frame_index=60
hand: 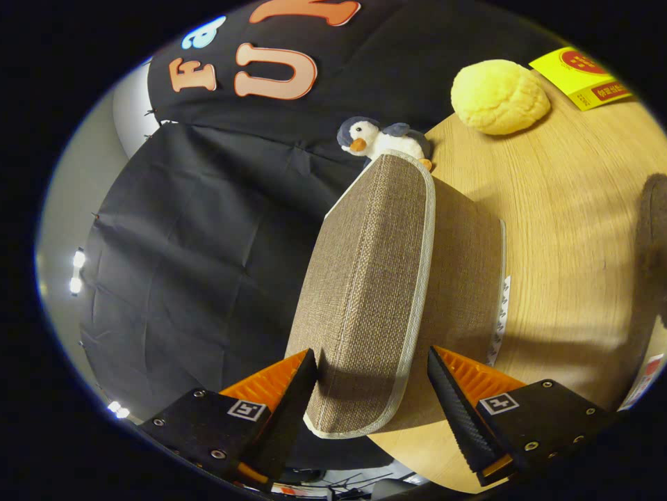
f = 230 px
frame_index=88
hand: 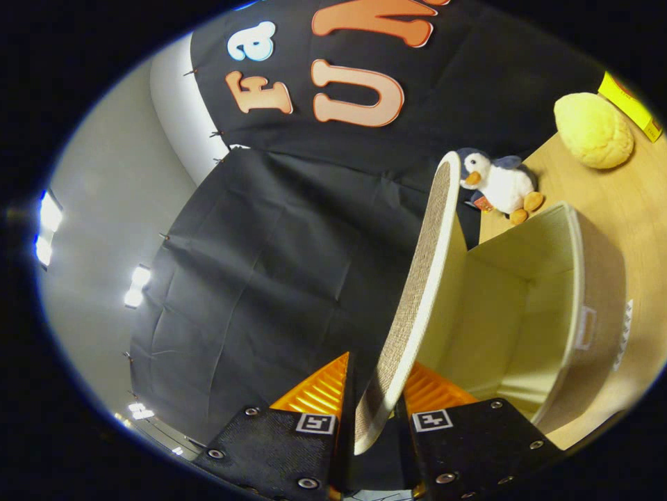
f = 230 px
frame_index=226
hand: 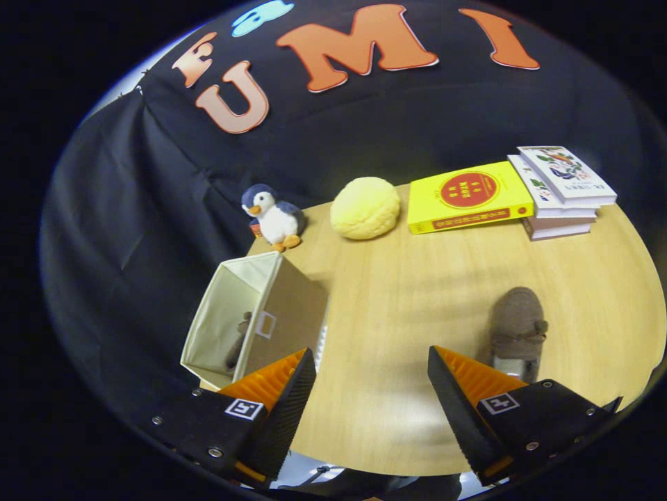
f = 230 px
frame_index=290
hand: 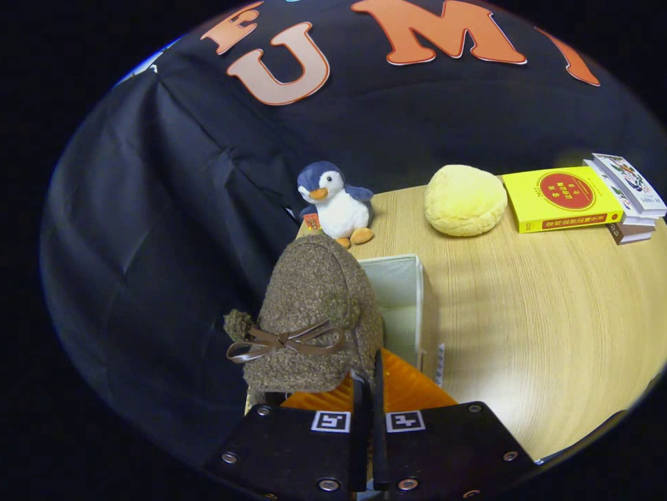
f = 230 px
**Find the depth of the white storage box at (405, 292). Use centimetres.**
30.1

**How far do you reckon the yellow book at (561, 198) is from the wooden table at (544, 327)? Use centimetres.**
29.8

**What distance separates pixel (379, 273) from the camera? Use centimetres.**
27.3

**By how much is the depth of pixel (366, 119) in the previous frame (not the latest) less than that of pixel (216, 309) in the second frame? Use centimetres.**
32.4

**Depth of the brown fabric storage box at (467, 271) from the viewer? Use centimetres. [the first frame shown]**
17.3

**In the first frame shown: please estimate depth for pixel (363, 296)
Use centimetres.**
12.8

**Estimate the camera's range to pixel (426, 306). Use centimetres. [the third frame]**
34.9

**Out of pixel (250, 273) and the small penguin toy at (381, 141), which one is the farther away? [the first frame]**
pixel (250, 273)

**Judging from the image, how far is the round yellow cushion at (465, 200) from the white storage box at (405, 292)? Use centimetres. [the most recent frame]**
20.9

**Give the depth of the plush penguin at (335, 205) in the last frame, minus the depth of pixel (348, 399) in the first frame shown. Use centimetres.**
37.3

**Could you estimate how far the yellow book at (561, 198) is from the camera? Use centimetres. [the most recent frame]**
27.0

